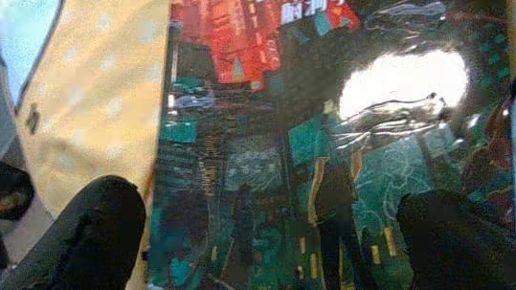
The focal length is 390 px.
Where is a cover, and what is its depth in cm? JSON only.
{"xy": [338, 74], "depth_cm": 13.9}
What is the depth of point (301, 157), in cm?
14.4
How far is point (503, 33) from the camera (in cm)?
11.1
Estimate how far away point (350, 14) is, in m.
0.140
